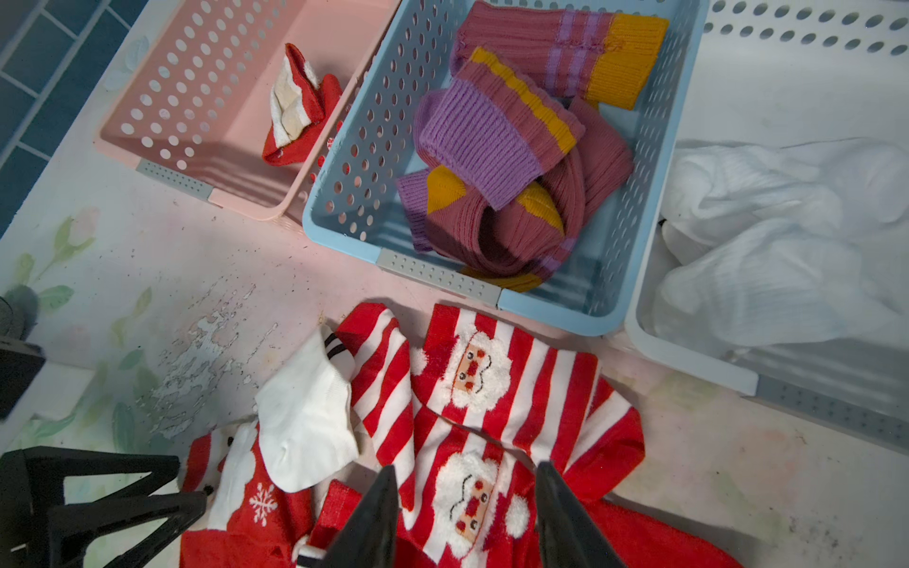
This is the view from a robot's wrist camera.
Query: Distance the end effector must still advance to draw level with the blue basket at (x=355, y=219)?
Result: Roughly 0.197 meters ahead of the tips.
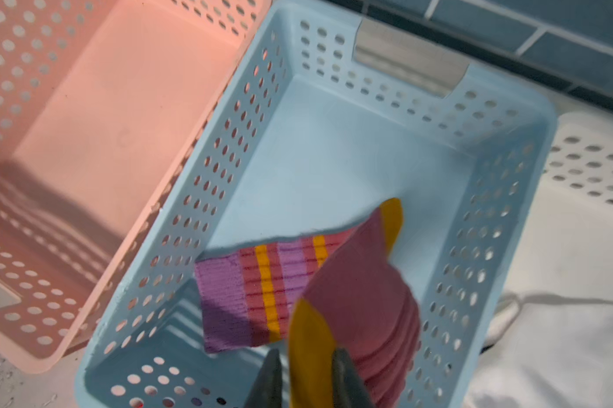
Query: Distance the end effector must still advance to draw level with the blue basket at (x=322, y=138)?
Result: Roughly 0.214 meters ahead of the tips.
